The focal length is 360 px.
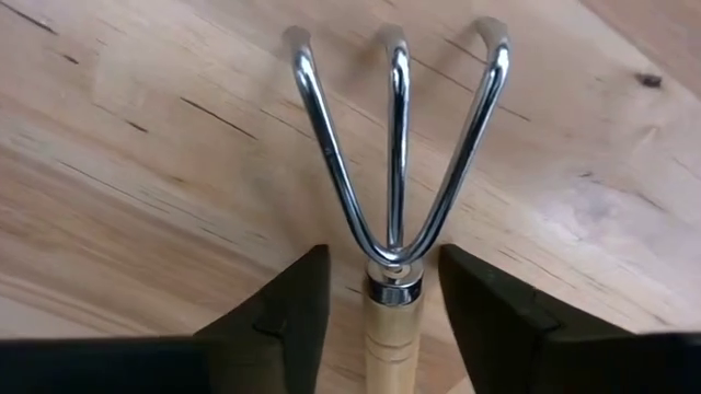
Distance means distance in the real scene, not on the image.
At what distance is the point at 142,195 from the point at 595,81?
0.380 feet

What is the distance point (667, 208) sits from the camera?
0.10m

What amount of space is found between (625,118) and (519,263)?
0.05m

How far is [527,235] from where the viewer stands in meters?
0.10

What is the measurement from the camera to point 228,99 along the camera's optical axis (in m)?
0.08

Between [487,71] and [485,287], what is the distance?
4.7 centimetres

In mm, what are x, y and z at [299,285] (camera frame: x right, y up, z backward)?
(-13, -19, -77)

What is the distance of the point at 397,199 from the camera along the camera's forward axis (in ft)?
0.28

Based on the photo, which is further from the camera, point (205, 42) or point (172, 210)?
point (172, 210)

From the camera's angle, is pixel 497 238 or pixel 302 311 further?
pixel 497 238

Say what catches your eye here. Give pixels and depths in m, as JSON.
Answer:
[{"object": "fork", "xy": [394, 208], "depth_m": 0.085}]

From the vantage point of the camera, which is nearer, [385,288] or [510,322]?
[510,322]

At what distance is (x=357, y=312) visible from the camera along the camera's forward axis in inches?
4.64

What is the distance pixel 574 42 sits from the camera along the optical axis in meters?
0.08

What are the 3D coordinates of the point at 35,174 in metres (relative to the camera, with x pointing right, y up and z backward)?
(-0.084, 0.006, -0.091)

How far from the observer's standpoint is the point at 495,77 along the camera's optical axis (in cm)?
7.6

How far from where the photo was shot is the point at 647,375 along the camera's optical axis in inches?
1.58

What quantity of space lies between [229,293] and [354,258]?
0.04 meters
